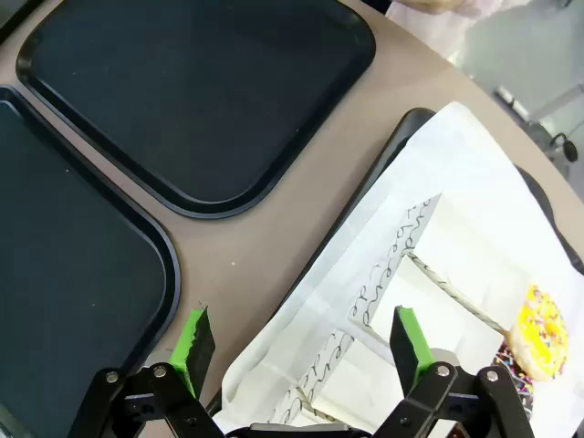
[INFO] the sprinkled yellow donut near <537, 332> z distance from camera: 19 cm.
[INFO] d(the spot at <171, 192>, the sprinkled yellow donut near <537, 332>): 29 cm.
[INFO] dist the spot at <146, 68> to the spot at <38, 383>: 26 cm.
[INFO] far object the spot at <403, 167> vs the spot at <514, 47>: The spot at <514, 47>.
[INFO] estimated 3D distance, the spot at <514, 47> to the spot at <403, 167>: 130 cm.
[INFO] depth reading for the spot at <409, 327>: 12 cm.
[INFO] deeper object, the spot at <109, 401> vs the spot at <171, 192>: The spot at <171, 192>.
